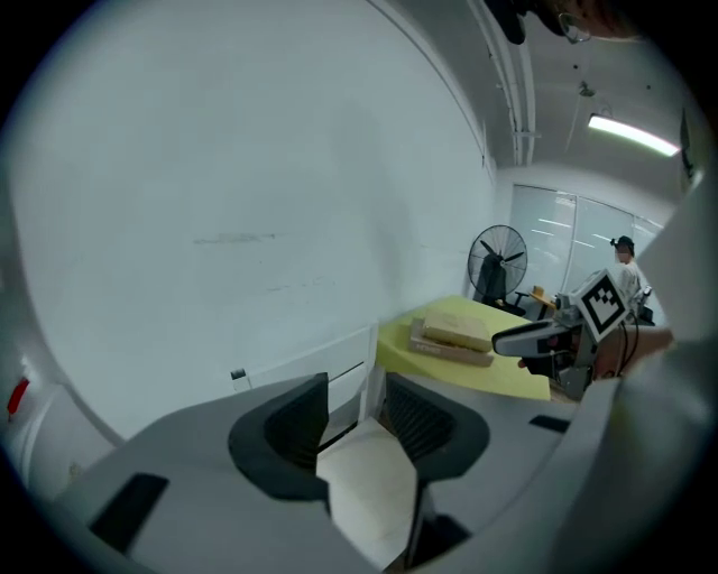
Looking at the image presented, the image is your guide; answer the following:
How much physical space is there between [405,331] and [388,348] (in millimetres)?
137

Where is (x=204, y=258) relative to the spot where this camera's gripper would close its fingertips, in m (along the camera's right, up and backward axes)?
(-0.296, 0.111, -0.142)

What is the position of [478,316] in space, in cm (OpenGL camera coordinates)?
(68.3, -15.9, -84.2)

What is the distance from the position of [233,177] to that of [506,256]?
231.9 centimetres

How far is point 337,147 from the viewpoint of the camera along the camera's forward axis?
0.359m

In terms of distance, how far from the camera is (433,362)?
44.8 cm

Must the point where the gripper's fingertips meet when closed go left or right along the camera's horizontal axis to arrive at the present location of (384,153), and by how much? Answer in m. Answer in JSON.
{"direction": "right", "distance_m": 0.076}

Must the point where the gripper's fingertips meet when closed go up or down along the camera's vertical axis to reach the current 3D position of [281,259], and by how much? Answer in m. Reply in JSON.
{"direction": "up", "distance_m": 0.119}

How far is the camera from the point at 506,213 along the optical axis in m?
2.172

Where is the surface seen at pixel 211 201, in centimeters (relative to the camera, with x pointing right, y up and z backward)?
(-26.8, 16.1, -23.1)

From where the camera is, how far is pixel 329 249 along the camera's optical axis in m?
0.437

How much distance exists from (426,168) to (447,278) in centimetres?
78.6

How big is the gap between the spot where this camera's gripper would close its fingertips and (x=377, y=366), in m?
0.471

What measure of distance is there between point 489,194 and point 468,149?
120.2cm

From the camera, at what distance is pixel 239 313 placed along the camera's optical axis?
1.060 feet

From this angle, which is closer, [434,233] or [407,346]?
[407,346]

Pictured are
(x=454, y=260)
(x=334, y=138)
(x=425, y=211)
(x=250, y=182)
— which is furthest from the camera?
(x=454, y=260)

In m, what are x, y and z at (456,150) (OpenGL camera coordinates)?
(0.627, 0.890, -0.819)

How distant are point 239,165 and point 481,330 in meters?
0.773

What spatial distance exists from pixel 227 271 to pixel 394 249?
539 millimetres

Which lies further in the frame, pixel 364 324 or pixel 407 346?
pixel 364 324

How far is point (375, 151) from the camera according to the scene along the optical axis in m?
0.438

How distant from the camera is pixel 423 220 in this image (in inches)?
28.60

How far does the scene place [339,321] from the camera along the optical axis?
0.533 metres

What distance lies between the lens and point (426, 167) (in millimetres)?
644

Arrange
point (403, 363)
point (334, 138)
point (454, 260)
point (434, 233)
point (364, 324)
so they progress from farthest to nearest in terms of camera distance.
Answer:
point (454, 260) → point (434, 233) → point (364, 324) → point (403, 363) → point (334, 138)

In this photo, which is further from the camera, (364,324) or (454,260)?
(454,260)
